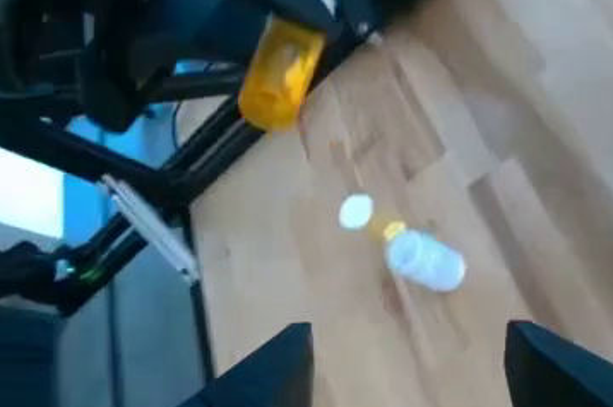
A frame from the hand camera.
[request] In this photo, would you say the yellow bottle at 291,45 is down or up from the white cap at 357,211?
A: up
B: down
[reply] A
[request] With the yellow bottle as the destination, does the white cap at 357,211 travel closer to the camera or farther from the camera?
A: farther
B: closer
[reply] B
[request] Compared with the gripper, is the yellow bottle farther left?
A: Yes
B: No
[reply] A
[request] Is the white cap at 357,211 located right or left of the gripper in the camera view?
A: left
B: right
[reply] A
